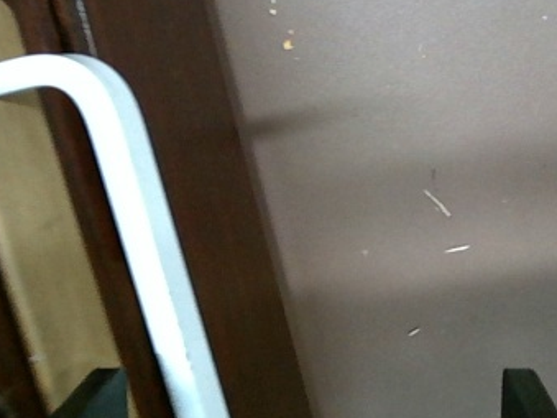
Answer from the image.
[request] Which of pixel <378, 372> and pixel <68, 371> is at the front, depth-wise?
[reply] It's pixel <68, 371>.
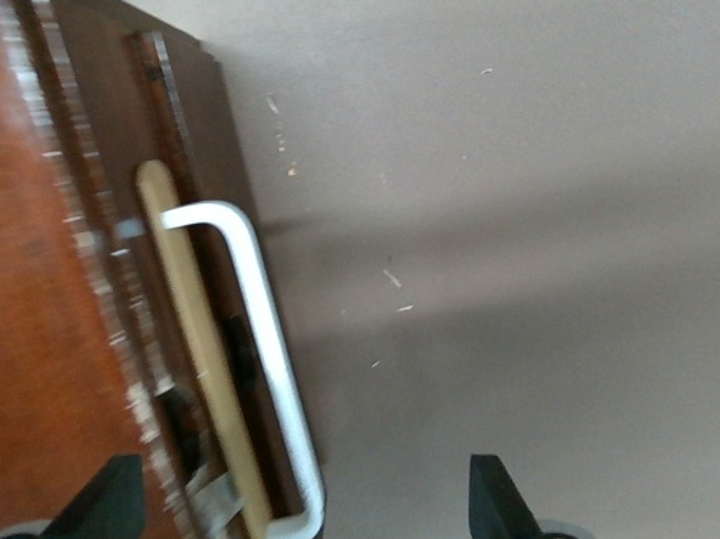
[request] Which of pixel <243, 306> and pixel <122, 245> is at the front, depth-wise?
[reply] It's pixel <122, 245>.
